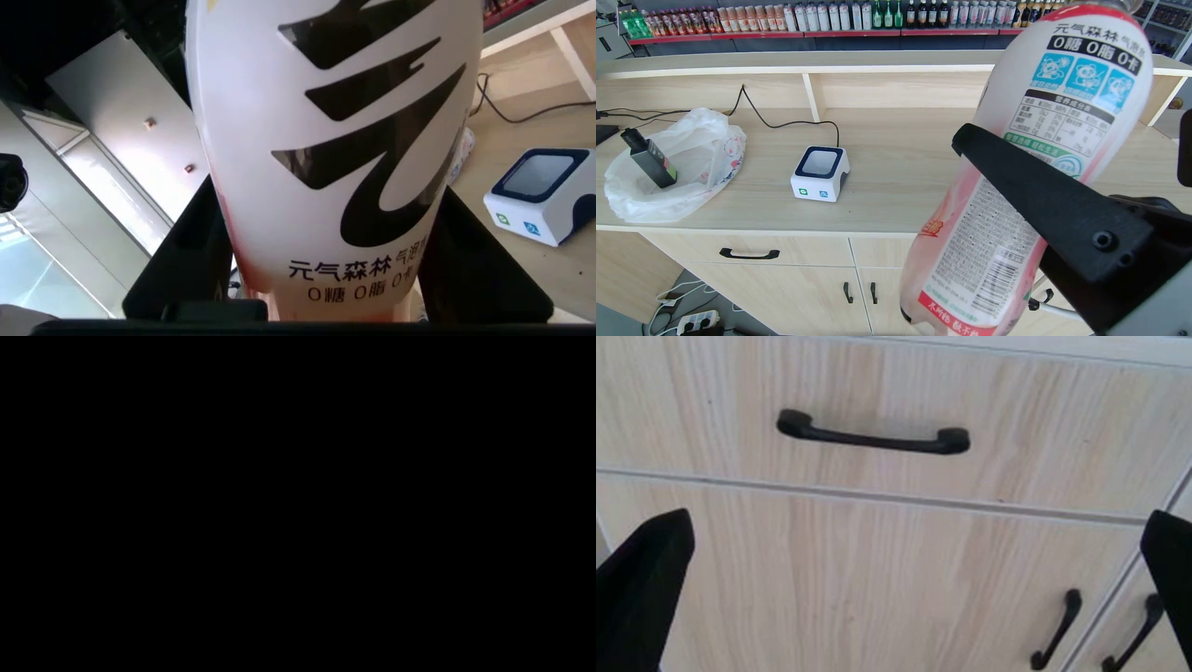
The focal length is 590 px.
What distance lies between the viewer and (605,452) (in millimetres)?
407

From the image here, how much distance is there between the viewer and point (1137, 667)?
571 millimetres

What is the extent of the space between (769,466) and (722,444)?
3.4 centimetres

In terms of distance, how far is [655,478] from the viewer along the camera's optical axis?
0.42 meters

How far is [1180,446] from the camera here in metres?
0.38

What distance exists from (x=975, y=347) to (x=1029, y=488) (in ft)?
0.38

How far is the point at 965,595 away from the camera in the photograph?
0.50 meters

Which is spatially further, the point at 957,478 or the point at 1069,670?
the point at 1069,670

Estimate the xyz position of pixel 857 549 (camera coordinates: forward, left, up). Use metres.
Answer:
(0.465, 0.029, -0.036)

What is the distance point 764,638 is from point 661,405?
275mm

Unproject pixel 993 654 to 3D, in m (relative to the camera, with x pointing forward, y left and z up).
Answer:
(0.568, -0.096, -0.146)

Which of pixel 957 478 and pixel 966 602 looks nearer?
pixel 957 478

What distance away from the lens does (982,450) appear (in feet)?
1.27

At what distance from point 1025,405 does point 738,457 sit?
0.623 feet

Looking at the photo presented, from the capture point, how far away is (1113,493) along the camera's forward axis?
0.41 meters

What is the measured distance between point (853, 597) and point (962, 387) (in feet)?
0.75

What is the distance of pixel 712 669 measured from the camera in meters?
0.62

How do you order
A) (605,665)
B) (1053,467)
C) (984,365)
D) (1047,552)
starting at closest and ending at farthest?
(605,665), (984,365), (1053,467), (1047,552)

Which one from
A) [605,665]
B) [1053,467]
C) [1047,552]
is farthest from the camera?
[1047,552]

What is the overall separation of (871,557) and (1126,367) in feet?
0.75

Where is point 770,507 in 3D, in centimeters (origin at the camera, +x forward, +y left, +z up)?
(43.6, 9.0, -0.3)

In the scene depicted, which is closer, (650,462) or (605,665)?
(605,665)

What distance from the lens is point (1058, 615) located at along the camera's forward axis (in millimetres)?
515
